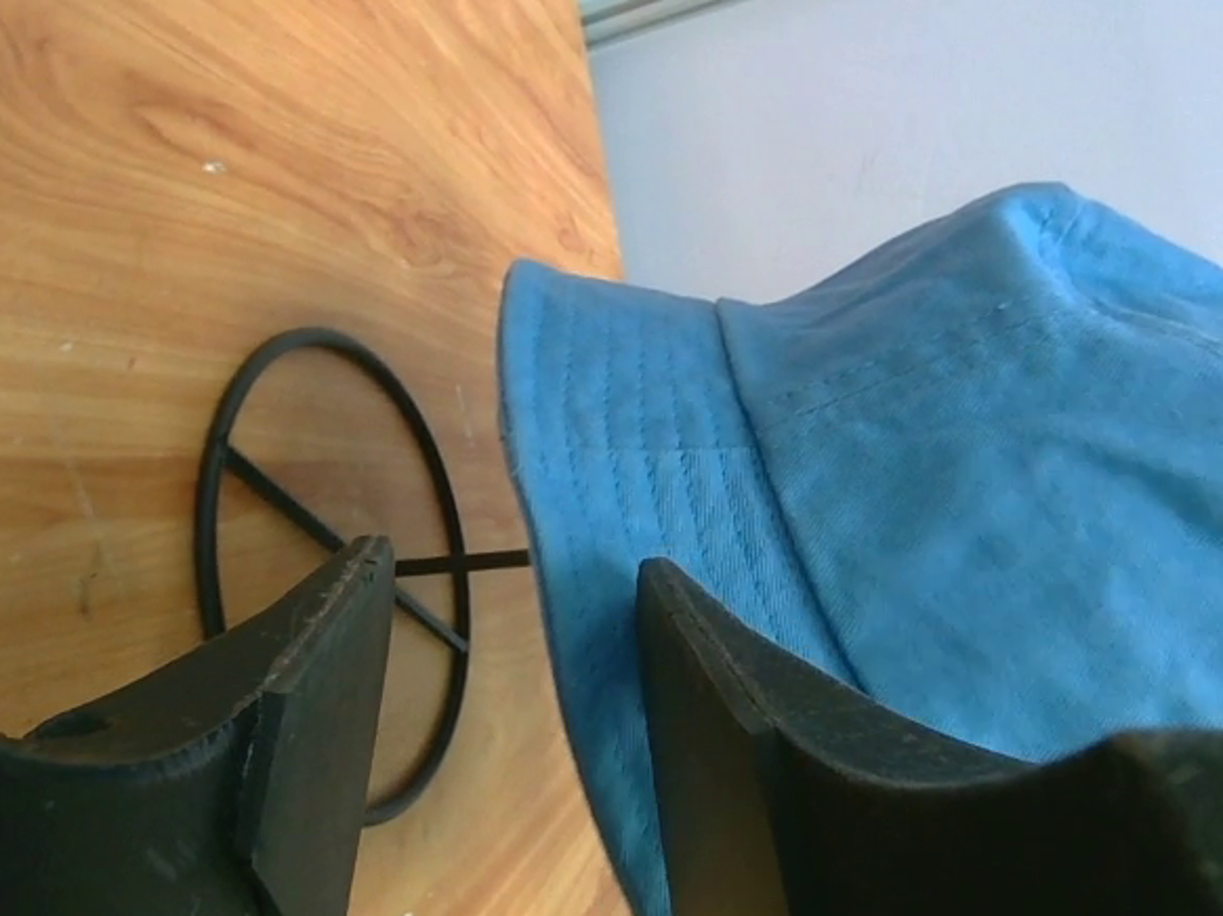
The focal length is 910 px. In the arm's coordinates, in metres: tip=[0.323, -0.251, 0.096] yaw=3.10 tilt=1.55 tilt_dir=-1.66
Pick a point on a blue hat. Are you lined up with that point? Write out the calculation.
Blue hat: at (1005, 467)
Spot straight below the gripper: (514, 569)
Error right in the picture ~ 0.028 m
Error up in the picture ~ 0.018 m
Picture right, in the arm's axes = (cos(yaw), sin(yaw)) = (cos(3.10), sin(3.10)) = (-0.999, 0.042)
Picture up, in the arm's axes = (-sin(yaw), cos(yaw)) = (-0.042, -0.999)
Move = error right * picture right + error up * picture up = 0.028 * (-0.999, 0.042) + 0.018 * (-0.042, -0.999) = (-0.029, -0.017) m
Target = tip + move = (0.323, -0.251) + (-0.029, -0.017) = (0.294, -0.268) m
Distance to move = sqrt((-0.029)**2 + (-0.017)**2) = 0.034 m
Lined up (within 0.02 m)? 0.034 >= 0.02, so no
